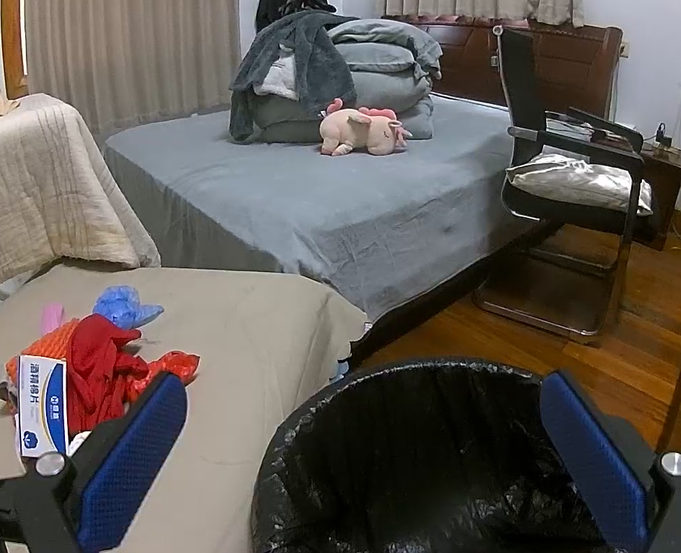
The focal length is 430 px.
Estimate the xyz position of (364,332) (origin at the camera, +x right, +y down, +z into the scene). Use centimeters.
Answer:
(3.5, 8.3, 63.5)

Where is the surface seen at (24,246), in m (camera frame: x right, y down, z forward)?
(-0.576, -0.046, 0.622)

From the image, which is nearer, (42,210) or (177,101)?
(42,210)

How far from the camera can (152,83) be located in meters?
2.346

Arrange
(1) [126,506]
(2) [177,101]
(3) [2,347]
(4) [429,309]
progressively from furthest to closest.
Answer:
(2) [177,101] → (4) [429,309] → (3) [2,347] → (1) [126,506]

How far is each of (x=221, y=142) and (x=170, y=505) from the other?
1582mm

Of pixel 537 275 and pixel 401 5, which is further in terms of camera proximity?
pixel 401 5

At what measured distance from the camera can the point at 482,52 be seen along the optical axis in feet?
7.578

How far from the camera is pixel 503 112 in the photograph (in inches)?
81.94

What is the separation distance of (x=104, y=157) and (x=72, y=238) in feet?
5.311

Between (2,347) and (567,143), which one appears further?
(567,143)

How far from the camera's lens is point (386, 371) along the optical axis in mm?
456

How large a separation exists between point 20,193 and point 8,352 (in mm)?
279

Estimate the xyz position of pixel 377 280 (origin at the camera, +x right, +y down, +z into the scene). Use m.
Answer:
(0.094, 0.010, 1.086)

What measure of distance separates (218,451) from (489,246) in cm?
123.4

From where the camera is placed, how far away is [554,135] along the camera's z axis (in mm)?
1015

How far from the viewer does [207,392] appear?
457 millimetres

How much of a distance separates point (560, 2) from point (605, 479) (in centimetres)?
260.3

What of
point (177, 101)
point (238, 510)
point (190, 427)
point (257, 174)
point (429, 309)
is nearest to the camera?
point (238, 510)

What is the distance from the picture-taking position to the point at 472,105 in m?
2.223

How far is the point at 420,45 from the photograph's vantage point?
1.441 meters

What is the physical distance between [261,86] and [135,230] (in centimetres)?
92.9

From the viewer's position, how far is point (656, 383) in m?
1.018
